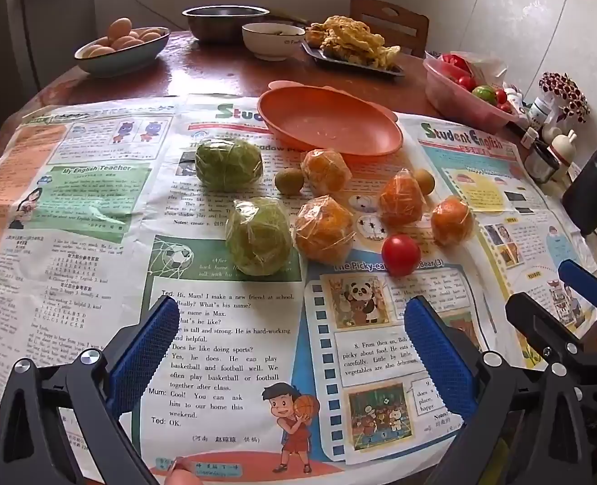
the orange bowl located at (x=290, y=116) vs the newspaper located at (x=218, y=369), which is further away the orange bowl
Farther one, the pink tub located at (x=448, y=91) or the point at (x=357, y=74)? the point at (x=357, y=74)
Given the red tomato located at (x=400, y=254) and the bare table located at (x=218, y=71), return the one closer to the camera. the red tomato
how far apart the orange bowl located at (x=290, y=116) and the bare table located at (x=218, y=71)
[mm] 187 mm
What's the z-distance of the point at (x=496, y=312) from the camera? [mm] 194 mm
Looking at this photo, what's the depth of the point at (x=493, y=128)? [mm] 368 mm
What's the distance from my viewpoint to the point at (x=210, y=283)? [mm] 172 mm
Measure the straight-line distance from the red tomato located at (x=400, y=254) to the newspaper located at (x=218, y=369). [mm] 139 mm
